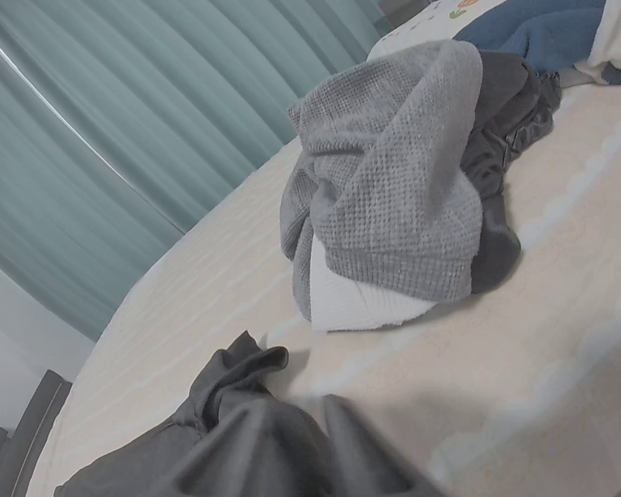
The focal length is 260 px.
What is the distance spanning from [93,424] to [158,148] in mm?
1306

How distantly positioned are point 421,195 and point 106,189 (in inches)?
68.38

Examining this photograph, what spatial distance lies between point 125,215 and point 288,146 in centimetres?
114.2

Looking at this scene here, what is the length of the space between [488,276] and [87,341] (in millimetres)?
2850

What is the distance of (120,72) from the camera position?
97.8 centimetres

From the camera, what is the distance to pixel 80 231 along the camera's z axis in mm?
1363

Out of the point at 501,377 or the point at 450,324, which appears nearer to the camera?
the point at 501,377

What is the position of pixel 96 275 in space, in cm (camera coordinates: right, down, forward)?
(-157.6, 18.1, 154.9)

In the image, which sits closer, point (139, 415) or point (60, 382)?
point (139, 415)

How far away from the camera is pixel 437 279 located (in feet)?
0.387

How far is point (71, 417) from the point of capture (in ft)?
1.561

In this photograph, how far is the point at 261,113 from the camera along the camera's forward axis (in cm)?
121.8

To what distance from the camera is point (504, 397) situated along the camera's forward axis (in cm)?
9.5

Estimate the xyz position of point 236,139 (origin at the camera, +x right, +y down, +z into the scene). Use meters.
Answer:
(-0.375, -0.567, 1.268)

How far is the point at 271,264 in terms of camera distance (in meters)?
0.337

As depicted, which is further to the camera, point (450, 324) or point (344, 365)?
point (344, 365)

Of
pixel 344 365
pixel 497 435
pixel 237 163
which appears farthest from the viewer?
pixel 237 163

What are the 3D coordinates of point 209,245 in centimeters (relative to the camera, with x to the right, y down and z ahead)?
(-26.2, -0.8, 64.6)

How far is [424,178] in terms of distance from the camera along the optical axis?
0.120 meters

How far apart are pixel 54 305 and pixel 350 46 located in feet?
9.511

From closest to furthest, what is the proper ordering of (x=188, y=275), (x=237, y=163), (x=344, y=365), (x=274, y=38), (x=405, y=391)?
(x=405, y=391) → (x=344, y=365) → (x=188, y=275) → (x=274, y=38) → (x=237, y=163)

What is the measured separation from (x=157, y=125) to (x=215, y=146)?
13.04 inches

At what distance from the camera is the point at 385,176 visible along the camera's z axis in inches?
5.04
